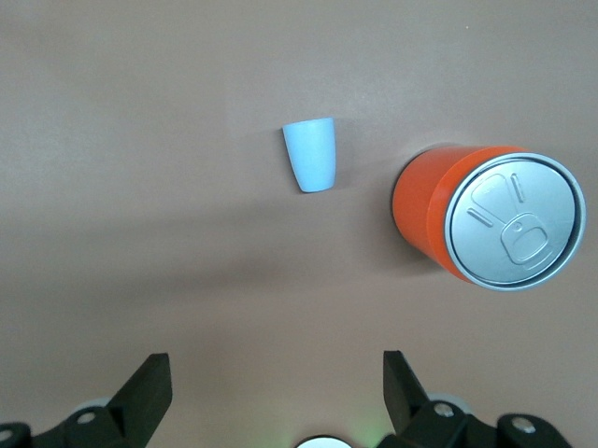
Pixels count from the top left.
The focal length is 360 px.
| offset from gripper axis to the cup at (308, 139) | 25 mm right and 142 mm up |
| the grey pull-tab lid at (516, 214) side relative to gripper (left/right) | right |
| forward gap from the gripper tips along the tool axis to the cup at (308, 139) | 380 mm |
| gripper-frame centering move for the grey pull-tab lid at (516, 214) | 260 mm right and 44 mm up |
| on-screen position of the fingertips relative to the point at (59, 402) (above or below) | above |
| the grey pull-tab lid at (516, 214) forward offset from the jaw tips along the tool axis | 253 mm |
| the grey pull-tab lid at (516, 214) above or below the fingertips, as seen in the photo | above |
